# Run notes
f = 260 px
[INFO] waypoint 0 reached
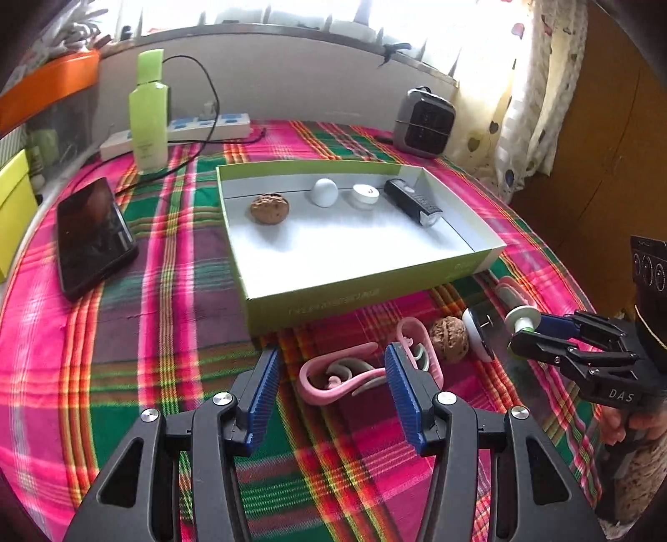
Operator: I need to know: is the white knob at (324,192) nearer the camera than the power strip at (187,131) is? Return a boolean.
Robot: true
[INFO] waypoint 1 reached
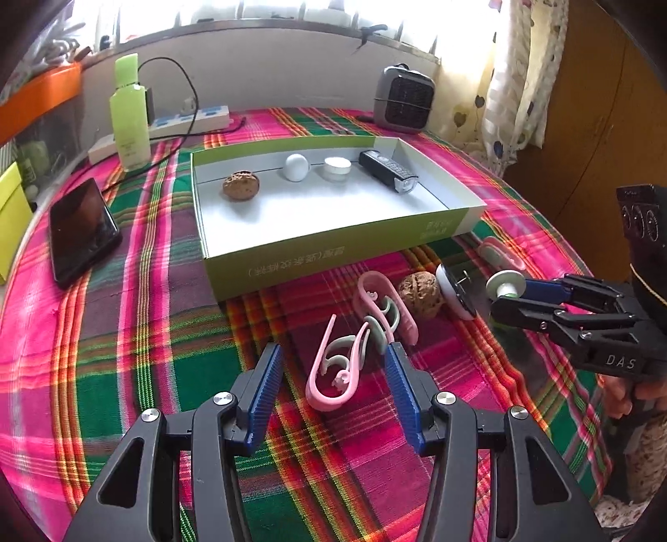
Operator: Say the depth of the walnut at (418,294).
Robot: Depth: 13.7 centimeters.
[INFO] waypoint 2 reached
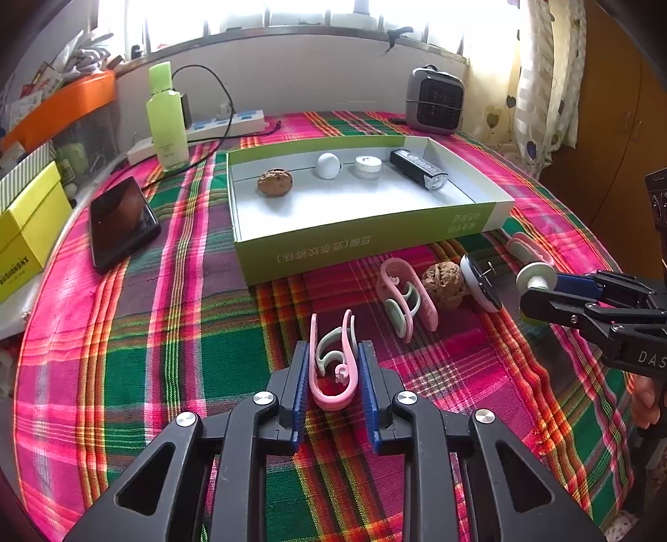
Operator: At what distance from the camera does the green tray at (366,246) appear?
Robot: It's about 16.3 centimeters away.
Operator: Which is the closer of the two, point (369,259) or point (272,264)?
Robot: Closer: point (272,264)
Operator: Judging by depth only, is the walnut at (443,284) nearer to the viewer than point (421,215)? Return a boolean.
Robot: true
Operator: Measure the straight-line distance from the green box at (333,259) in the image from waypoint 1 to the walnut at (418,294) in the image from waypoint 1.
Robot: Around 5.6 centimeters.
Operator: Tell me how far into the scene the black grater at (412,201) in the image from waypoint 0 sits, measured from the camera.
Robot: I'd estimate 24.3 centimeters.
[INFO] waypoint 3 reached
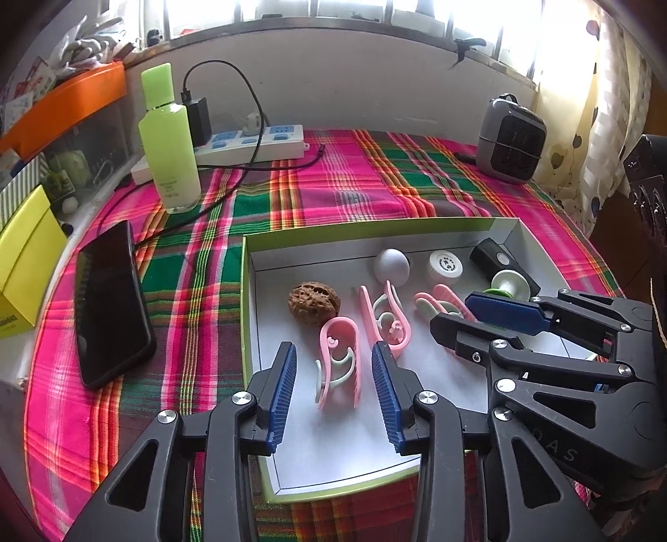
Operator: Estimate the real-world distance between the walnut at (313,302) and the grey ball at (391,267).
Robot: approx 5.7 centimeters
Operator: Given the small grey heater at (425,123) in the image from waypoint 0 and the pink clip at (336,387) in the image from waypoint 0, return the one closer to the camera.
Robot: The closer one is the pink clip.
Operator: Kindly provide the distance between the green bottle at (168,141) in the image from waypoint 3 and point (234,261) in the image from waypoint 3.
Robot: They're about 13.2 centimeters apart.
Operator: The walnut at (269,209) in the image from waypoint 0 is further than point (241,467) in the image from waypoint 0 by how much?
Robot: 9.2 centimeters, approximately.
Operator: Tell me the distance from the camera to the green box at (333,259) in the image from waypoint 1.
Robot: It's 15.8 centimeters away.
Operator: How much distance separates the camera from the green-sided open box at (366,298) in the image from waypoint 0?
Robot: 15.7 centimeters from the camera.
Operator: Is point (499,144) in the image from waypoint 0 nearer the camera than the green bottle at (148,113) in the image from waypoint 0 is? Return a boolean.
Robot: false
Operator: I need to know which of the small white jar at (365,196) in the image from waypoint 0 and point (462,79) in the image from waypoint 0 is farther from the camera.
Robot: Point (462,79) in the image from waypoint 0 sits farther back.
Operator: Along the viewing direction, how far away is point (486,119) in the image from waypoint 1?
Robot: It's 48.3 centimeters away.
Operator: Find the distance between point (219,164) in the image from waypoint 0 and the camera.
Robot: It's roughly 25.9 centimeters from the lens.
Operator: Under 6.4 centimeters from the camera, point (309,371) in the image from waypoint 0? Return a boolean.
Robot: false
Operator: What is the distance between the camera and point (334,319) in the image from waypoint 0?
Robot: Looks like 15.7 centimeters.
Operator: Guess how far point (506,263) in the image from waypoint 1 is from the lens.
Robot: Roughly 18.7 centimeters from the viewpoint.
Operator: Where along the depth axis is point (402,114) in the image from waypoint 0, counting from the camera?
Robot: Maybe 38.3 centimeters.
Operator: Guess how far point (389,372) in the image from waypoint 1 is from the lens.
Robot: Depth: 10.6 centimeters.
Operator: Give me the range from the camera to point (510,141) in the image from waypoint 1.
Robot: Around 50.1 centimeters.
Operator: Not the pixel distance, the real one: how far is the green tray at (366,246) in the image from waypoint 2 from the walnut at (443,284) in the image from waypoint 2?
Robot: They're about 5.5 centimeters apart.
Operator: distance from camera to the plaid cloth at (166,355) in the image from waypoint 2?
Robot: The depth is 12.1 centimeters.
